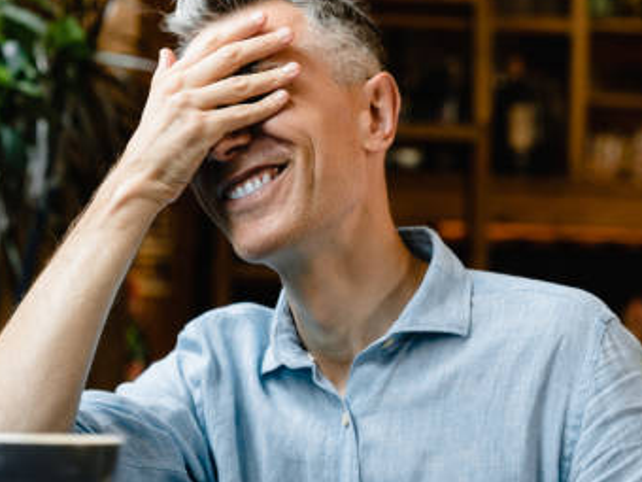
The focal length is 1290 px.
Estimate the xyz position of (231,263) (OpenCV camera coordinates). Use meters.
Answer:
(-0.30, 0.08, 4.33)

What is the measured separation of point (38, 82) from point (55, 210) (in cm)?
31

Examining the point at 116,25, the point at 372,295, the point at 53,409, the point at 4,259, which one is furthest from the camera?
the point at 116,25

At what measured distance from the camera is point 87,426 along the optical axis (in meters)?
1.30

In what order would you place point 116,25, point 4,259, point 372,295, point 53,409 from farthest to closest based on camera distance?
point 116,25 > point 4,259 > point 372,295 > point 53,409

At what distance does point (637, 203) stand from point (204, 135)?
11.0 feet

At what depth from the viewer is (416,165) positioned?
4512 mm

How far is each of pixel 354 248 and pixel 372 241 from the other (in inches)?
1.3

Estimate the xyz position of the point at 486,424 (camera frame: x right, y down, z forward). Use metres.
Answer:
(0.17, 0.19, 1.31)

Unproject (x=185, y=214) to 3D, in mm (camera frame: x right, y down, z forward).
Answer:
(-459, -90, 4399)

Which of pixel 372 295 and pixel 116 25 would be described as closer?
pixel 372 295

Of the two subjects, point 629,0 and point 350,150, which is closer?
point 350,150

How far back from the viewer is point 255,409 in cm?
141

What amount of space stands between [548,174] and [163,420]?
329 centimetres

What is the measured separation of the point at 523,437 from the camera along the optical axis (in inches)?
50.8

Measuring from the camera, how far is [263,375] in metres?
1.44

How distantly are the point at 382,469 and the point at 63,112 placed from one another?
1.50 metres

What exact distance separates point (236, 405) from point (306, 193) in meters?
0.25

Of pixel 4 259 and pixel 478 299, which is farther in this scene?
pixel 4 259

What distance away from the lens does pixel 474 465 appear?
1307 millimetres

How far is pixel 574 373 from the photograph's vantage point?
1.30 metres

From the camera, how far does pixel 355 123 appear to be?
1.46 meters

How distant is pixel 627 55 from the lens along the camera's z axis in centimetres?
480
